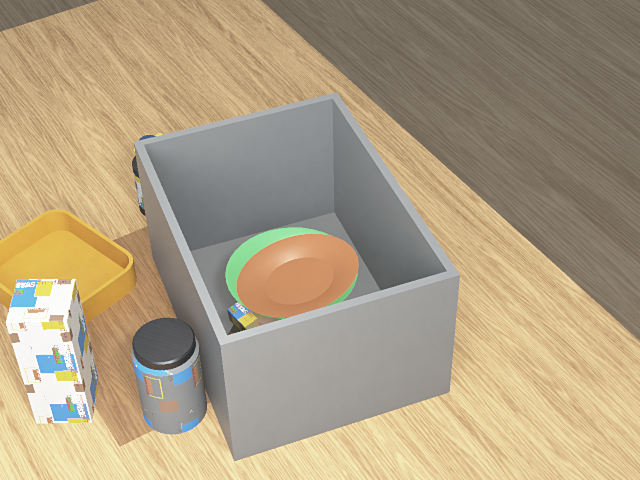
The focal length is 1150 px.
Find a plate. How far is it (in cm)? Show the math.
Pixel: (297, 275)
Opposite edges: (237, 292), (356, 257)
Span in pixels = √((356 - 237)² + (292 - 257)²) = 124 px
True span ≈ 16.7 cm
Depth = focal length · true span / span in pixels = 1150 · 16.7 / 124 = 154.9 cm
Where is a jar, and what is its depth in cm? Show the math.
Pixel: (169, 375)
Opposite edges: (159, 319), (181, 432)
Span in pixels = √((181 - 159)² + (432 - 319)²) = 115 px
True span ≈ 15.3 cm
Depth = focal length · true span / span in pixels = 1150 · 15.3 / 115 = 153.0 cm
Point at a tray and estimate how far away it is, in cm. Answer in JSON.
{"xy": [67, 257], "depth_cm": 172.8}
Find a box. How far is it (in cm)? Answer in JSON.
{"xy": [53, 350], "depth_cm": 140.6}
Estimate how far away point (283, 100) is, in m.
2.011
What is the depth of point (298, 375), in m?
1.390
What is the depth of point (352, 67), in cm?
363.6
